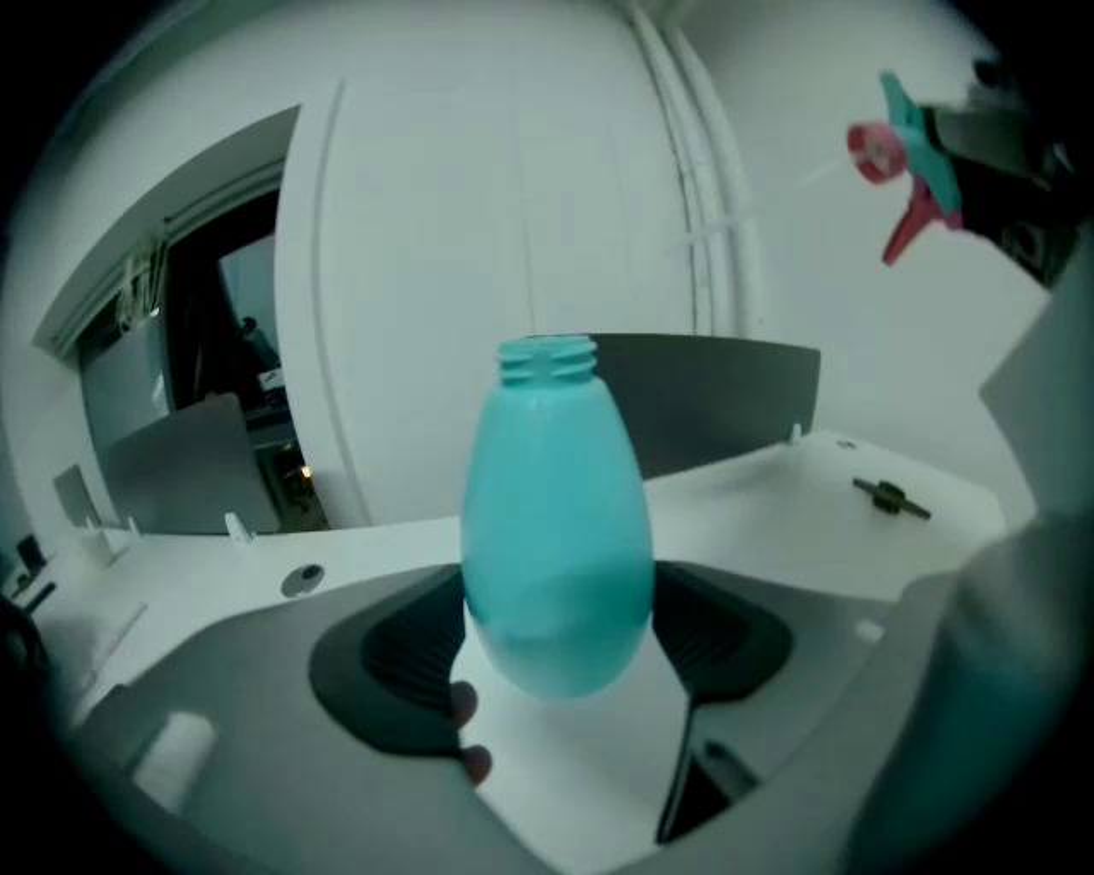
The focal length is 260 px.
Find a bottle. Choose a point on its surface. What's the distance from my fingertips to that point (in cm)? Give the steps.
Where the fingertips would meet: pixel (569, 554), depth ~ 11.0 cm
Bottle: pixel (556, 520), depth ~ 5.8 cm
Ahead = object depth - fingertip depth = 5.8 - 11.0 = -5.2 cm
Right of the fingertips ~ -0.7 cm
Down from the fingertips ~ -3.4 cm
Distance = sqrt(ahead**2 + right**2 + down**2) = sqrt((-5.2)**2 + (-0.7)**2 + (-3.4)**2) = 6.3 cm
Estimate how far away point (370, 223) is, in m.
0.371
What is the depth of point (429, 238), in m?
0.424
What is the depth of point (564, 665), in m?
0.066
